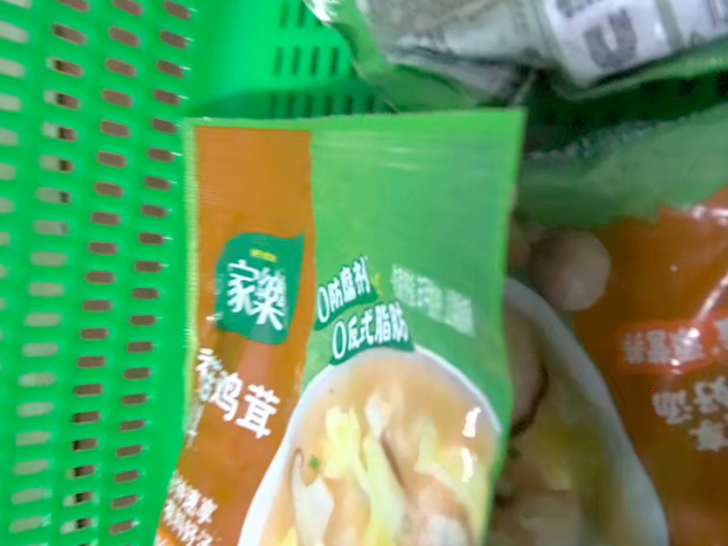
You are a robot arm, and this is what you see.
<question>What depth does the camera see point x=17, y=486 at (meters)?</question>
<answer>Somewhere near 0.157 meters.</answer>
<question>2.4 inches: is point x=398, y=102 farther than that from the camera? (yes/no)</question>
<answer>Yes.</answer>
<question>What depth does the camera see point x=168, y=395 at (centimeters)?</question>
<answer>It's about 17.9 centimeters away.</answer>
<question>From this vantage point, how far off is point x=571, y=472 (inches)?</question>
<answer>4.3 inches from the camera.</answer>
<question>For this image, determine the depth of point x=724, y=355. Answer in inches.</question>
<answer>3.5 inches or so.</answer>
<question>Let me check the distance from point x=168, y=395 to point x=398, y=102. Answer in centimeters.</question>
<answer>Approximately 10.6 centimeters.</answer>
